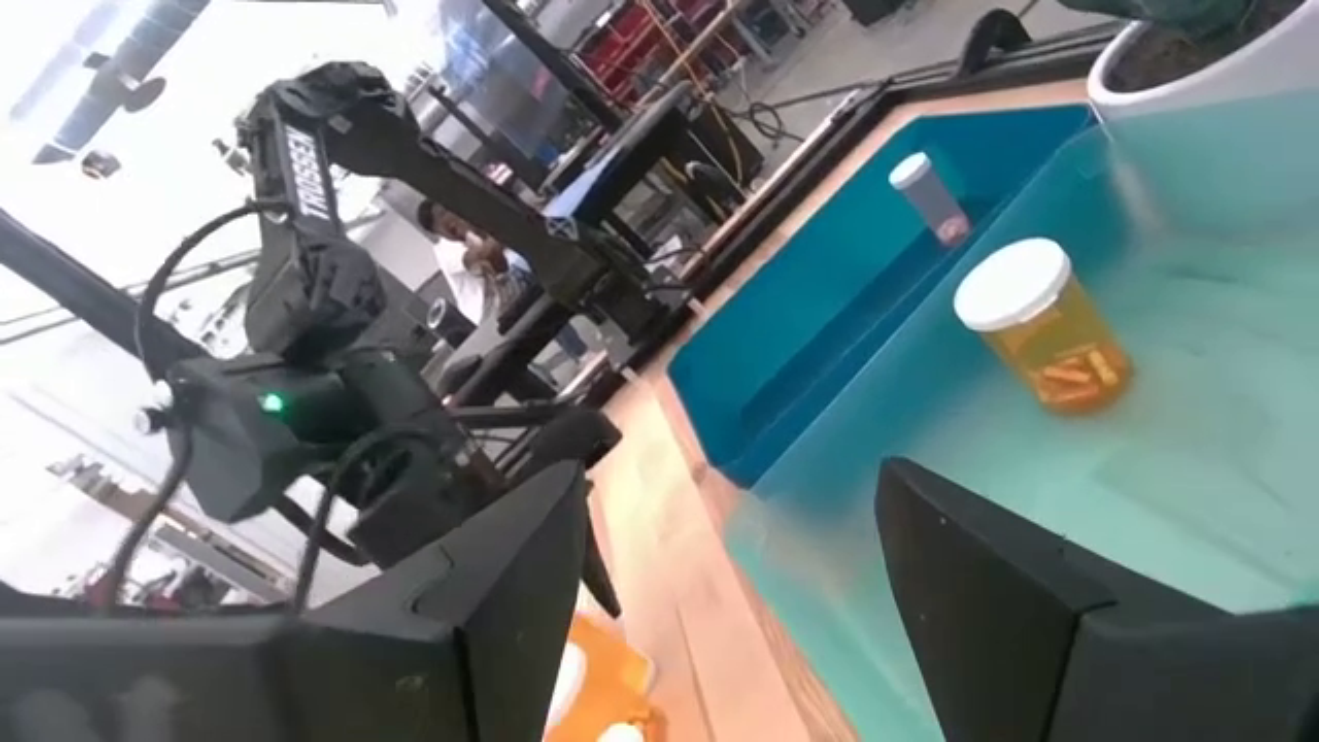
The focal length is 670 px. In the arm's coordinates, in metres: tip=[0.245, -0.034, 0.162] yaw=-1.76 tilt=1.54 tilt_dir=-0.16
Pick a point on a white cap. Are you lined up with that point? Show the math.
White cap: at (1010, 287)
Where the gripper would land if lowered vertically: below the picture
Gap right in the picture ≈ 0.083 m
Gap up in the picture ≈ 0.167 m
Picture right, in the arm's axes = (cos(yaw), sin(yaw)) = (cos(-1.76), sin(-1.76)) = (-0.188, -0.982)
Picture up, in the arm's axes = (-sin(yaw), cos(yaw)) = (0.982, -0.188)
Move = gap right × picture right + gap up × picture up = 0.083 × (-0.188, -0.982) + 0.167 × (0.982, -0.188) = (0.148, -0.113) m
Goal = tip + move = (0.245, -0.034) + (0.148, -0.113) = (0.393, -0.147) m
Distance to move = √(0.148² + (-0.113)²) = 0.186 m
Lined up (within 0.02 m)? 0.186 ≥ 0.02, so no
